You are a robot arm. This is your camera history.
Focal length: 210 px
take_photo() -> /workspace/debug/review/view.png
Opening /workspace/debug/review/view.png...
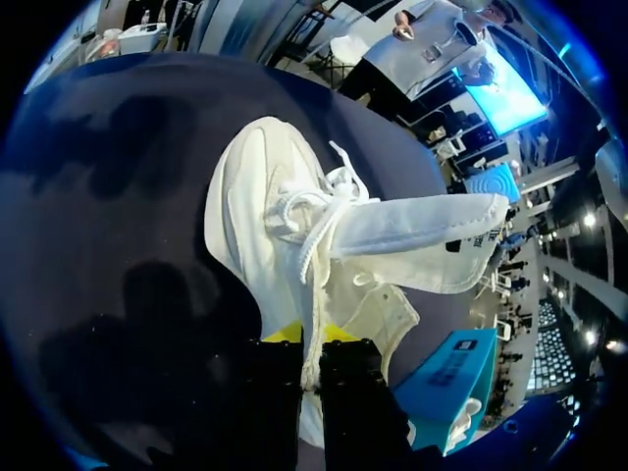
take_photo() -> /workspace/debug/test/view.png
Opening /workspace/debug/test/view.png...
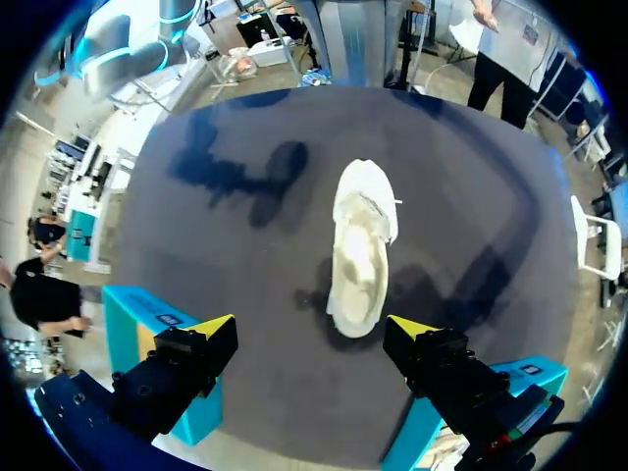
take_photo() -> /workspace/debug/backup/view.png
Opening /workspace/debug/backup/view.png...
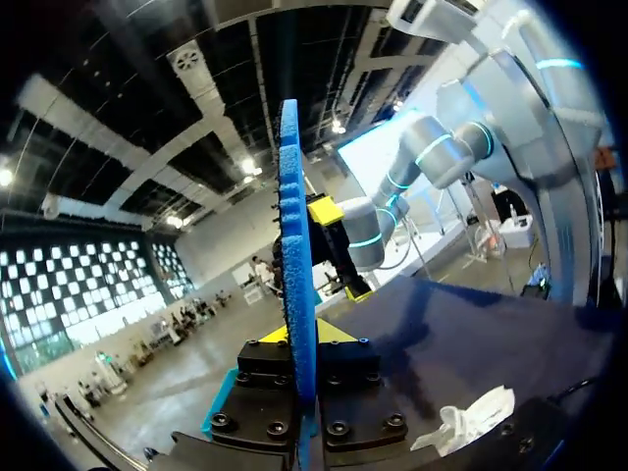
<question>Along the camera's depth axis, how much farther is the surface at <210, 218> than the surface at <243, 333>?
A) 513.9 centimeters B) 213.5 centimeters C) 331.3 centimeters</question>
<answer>C)</answer>
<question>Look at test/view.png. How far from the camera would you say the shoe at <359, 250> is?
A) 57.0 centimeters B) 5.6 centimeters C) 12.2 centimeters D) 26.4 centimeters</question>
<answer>D)</answer>
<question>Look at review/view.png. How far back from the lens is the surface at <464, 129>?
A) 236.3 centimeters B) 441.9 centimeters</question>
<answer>A)</answer>
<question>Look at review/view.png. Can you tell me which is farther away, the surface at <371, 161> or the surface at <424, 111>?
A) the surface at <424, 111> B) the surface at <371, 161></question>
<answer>A)</answer>
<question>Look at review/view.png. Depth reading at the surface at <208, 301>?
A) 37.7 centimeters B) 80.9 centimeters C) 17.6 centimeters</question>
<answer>C)</answer>
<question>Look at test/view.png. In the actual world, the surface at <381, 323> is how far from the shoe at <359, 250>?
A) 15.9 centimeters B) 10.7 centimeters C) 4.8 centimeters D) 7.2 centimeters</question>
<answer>A)</answer>
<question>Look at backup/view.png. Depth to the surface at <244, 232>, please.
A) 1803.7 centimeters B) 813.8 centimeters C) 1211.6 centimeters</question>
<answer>B)</answer>
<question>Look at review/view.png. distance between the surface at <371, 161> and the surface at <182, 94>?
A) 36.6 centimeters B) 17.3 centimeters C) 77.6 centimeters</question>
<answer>A)</answer>
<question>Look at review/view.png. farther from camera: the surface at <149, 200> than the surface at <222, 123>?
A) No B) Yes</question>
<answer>A)</answer>
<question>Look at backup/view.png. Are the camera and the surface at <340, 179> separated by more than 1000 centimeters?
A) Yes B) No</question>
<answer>B)</answer>
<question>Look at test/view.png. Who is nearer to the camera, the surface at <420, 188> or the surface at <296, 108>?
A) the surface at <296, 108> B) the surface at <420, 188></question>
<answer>B)</answer>
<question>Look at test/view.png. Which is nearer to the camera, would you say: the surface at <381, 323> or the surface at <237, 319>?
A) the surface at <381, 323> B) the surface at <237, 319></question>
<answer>A)</answer>
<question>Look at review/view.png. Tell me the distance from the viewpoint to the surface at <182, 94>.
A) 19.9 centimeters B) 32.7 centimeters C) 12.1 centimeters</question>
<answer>A)</answer>
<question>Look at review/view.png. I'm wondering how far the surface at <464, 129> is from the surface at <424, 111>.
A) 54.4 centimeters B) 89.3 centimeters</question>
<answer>B)</answer>
